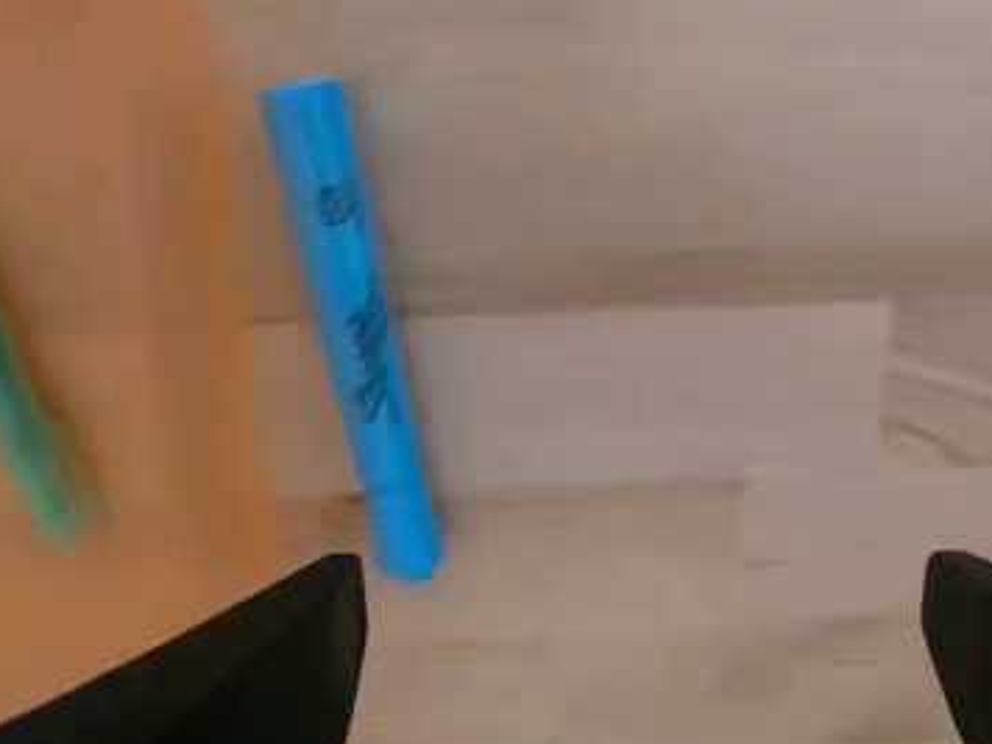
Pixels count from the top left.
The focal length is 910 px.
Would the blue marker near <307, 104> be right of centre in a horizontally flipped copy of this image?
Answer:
yes
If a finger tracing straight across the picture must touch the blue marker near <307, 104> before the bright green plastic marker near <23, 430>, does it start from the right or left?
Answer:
right
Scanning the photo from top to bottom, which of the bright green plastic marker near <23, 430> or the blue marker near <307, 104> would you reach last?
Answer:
the bright green plastic marker
